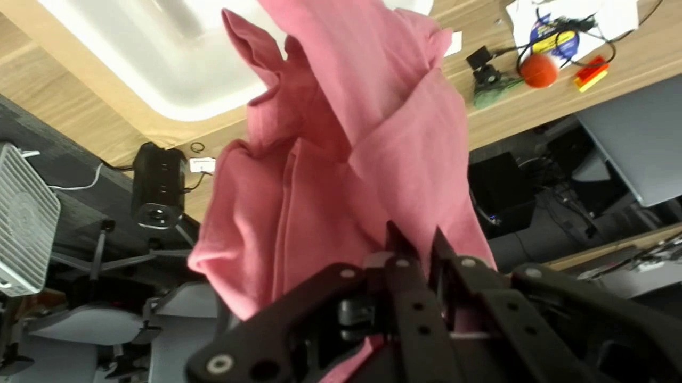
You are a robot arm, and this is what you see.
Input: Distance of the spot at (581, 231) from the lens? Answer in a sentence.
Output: Seen from the camera, the spot at (581, 231) lies at a depth of 8.5 ft.
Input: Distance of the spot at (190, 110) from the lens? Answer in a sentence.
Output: The range from the camera to the spot at (190, 110) is 1.2 ft.
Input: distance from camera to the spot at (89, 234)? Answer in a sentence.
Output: Looking through the camera, the spot at (89, 234) is about 8.0 ft away.
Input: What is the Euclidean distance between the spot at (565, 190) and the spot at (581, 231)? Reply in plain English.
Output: Straight-line distance, the spot at (565, 190) to the spot at (581, 231): 1.1 ft.
